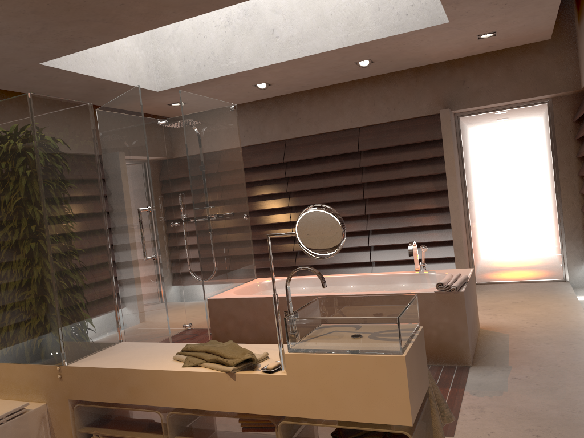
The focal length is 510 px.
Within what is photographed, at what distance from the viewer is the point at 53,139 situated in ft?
7.43

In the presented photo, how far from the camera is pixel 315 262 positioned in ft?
20.8

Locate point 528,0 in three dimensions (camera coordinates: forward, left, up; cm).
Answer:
(377, -177, 163)

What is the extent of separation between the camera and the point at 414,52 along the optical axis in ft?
16.0

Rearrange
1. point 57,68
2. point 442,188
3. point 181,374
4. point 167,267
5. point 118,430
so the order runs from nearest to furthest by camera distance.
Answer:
point 181,374, point 118,430, point 57,68, point 167,267, point 442,188

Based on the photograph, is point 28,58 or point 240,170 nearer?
point 28,58

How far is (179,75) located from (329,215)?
13.1 ft

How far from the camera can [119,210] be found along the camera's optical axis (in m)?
4.28

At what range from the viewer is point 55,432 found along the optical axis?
7.49ft

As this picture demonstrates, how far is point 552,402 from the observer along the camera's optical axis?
106 inches

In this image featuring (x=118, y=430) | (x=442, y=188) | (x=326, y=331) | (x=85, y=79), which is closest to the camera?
(x=326, y=331)

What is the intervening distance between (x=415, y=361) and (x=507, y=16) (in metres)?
3.44

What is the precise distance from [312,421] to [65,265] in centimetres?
129

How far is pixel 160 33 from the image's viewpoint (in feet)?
17.0

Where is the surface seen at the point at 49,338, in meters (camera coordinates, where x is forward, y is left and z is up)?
(2.25, 1.08, -0.53)

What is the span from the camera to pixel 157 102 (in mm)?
5761

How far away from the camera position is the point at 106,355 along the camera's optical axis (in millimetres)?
2323

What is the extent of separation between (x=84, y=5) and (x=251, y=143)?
372 centimetres

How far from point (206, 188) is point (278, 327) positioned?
265cm

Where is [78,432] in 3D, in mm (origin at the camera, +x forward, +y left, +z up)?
(2238, 945, -945)

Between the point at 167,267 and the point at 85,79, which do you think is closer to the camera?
the point at 85,79

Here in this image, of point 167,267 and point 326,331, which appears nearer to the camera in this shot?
point 326,331

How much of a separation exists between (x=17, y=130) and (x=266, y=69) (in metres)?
3.02
